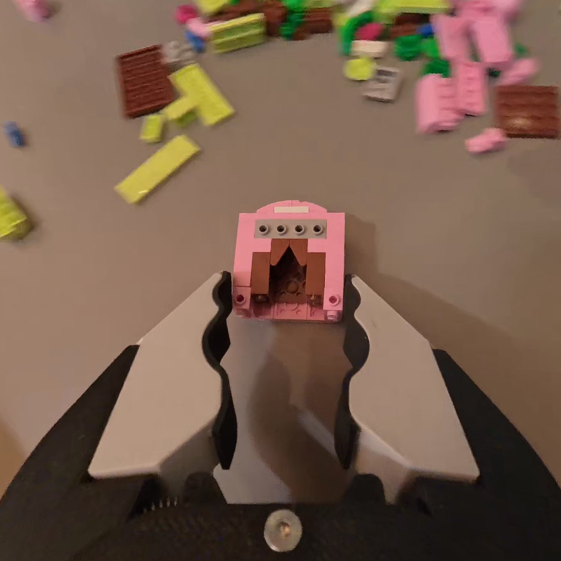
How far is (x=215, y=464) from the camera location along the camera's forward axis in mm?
70

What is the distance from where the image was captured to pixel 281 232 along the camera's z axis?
145 millimetres

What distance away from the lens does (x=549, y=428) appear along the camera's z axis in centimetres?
13.0

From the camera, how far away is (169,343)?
0.09 meters

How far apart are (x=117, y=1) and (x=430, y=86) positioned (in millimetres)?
225

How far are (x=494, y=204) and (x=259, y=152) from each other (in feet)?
0.43

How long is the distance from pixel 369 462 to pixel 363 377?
2.1cm

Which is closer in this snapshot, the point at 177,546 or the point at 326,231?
the point at 177,546

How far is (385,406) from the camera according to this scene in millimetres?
72

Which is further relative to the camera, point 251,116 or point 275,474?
point 251,116

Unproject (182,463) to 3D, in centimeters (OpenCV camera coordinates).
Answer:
(-2.0, 3.7, 6.2)

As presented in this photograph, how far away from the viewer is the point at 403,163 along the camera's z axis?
18.2 cm

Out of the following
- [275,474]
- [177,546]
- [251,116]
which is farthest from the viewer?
[251,116]

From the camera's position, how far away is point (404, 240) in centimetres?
16.7

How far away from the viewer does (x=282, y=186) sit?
185mm

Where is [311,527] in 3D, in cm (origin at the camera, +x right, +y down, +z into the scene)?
(0.5, 3.9, 4.7)

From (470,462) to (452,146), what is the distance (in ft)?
0.57

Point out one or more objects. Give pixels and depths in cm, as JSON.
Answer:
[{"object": "grey table", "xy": [444, 239], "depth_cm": 16.4}, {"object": "small pink brick build", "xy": [289, 260], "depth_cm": 14.8}, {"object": "brown plate", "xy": [144, 80], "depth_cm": 21.8}]
